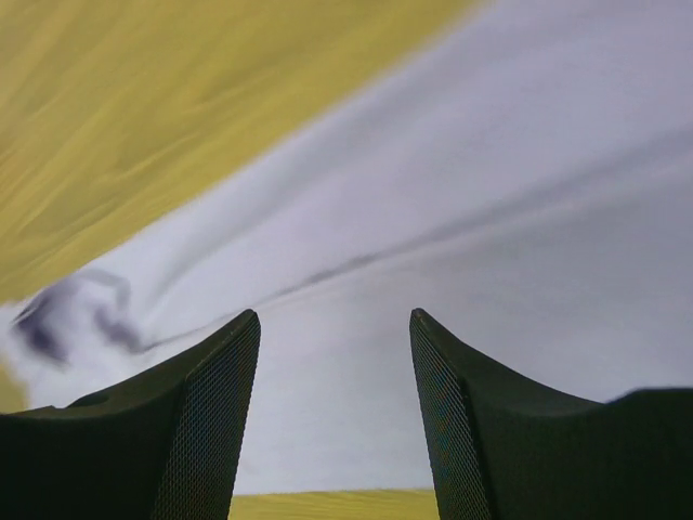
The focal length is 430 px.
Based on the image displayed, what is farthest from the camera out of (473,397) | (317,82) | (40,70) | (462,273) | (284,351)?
(40,70)

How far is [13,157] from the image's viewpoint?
16.47 inches

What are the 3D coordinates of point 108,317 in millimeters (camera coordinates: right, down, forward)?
(-217, 50, 380)

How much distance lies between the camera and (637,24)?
0.175 metres

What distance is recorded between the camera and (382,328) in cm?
25.3

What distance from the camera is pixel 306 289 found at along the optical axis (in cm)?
27.4

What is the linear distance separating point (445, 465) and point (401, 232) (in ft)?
0.511

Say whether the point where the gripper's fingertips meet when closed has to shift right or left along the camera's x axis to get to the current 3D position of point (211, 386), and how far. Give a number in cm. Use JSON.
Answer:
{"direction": "left", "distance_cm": 2.5}

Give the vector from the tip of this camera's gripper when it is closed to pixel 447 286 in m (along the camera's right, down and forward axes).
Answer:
(0.059, -0.007, 0.081)

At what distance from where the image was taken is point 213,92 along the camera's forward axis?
287 millimetres

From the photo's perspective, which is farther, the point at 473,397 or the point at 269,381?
the point at 269,381

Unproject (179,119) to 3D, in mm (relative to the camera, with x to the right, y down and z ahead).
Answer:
(-123, -103, 305)

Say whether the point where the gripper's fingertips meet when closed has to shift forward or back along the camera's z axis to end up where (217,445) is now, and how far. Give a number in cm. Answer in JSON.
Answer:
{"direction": "back", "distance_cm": 4.9}

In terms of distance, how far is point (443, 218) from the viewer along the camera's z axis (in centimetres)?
22.6

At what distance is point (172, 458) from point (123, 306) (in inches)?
13.08

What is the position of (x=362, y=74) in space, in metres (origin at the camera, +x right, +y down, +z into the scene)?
(0.007, -0.104, 0.235)

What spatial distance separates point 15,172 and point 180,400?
0.470 m

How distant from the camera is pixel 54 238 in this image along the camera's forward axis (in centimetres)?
40.7

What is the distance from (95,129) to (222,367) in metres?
0.335

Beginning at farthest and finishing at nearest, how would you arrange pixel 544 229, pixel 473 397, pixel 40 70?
pixel 40 70 > pixel 544 229 > pixel 473 397

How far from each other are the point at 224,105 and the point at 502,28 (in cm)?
17.8

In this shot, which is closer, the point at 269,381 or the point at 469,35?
the point at 469,35

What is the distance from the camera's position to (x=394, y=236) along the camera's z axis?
0.240 metres

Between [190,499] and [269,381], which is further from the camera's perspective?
[269,381]

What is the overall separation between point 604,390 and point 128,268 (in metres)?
0.349

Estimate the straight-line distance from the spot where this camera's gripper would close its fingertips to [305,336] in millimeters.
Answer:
136

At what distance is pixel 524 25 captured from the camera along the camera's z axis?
19.4 cm
